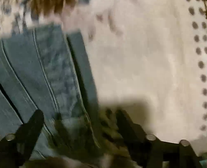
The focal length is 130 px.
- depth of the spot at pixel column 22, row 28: 23.5 cm.
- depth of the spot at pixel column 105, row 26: 18.6 cm.
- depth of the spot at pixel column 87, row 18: 19.1 cm.
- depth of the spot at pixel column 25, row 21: 23.0 cm.
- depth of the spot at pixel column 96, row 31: 19.2 cm.
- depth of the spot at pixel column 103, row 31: 18.9 cm.
